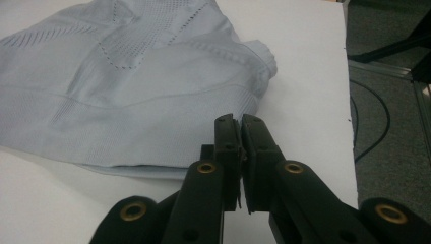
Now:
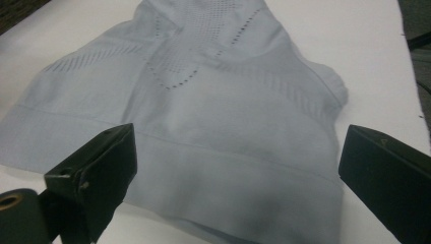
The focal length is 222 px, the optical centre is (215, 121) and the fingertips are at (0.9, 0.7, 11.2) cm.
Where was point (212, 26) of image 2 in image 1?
[167, 18]
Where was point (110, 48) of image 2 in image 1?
[64, 27]
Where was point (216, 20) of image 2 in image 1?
[170, 13]
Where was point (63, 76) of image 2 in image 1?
[14, 51]
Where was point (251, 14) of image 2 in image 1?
[201, 6]
